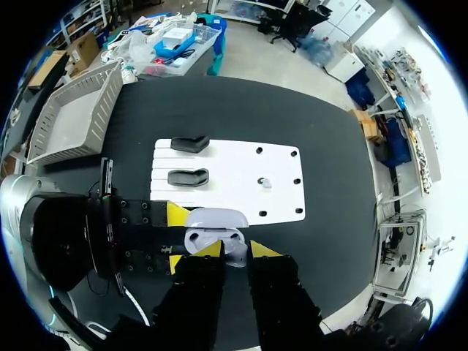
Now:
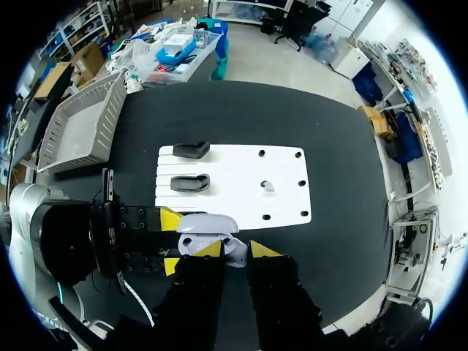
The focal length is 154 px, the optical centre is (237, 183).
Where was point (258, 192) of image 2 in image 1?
[256, 188]
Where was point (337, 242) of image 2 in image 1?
[329, 239]
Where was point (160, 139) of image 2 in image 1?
[156, 132]
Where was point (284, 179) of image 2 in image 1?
[280, 176]
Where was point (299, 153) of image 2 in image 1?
[295, 152]
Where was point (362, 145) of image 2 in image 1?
[354, 147]
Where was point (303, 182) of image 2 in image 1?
[298, 180]
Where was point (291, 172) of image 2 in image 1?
[287, 170]
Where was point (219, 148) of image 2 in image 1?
[216, 143]
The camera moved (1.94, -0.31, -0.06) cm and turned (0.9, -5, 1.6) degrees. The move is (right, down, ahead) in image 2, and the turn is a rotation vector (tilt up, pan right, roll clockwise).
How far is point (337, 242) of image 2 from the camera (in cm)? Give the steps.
Match in image 1: (329, 239)
Lens distortion: too large to triangulate
Depth ~ 28.9 cm
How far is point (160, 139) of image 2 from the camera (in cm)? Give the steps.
Match in image 1: (156, 132)
Lens distortion: too large to triangulate
Depth ~ 28.5 cm
